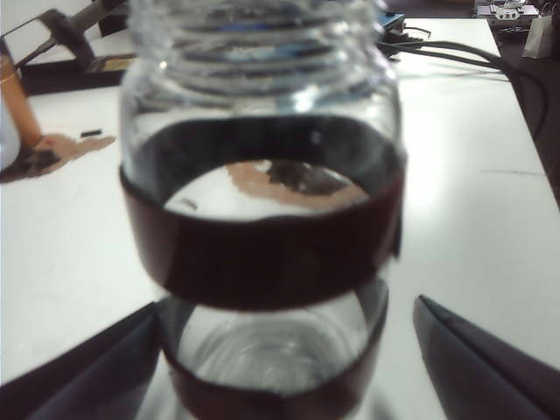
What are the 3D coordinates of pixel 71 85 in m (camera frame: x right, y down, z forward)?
(-0.228, -0.133, 0.422)

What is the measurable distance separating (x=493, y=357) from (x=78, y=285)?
19.0cm

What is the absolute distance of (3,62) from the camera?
12.05 inches

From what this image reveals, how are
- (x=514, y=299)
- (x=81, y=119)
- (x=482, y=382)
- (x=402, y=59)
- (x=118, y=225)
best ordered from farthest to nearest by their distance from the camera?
1. (x=402, y=59)
2. (x=81, y=119)
3. (x=118, y=225)
4. (x=514, y=299)
5. (x=482, y=382)

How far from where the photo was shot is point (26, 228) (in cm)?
23.8

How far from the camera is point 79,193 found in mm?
262

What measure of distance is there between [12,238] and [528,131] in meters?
0.365

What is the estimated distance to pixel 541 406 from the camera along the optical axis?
0.202 ft

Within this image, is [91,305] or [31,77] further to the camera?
[31,77]

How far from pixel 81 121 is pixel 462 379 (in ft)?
1.180

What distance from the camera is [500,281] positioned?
0.195m

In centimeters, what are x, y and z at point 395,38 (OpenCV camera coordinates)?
(13.4, -21.5, 49.8)

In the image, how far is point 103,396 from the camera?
71 mm

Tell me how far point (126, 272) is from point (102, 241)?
0.033m

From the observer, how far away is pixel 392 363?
0.161 meters

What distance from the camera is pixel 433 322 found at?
0.098 metres

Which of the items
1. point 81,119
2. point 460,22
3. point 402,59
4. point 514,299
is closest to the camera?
point 514,299

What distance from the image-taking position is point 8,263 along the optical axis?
0.216 metres

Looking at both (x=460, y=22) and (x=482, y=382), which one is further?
(x=460, y=22)

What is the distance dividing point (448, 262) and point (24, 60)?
502 mm

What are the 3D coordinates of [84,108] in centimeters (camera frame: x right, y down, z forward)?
(-18.9, -9.6, 37.2)

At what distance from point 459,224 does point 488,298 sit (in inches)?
2.12

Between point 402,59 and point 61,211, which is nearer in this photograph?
point 61,211
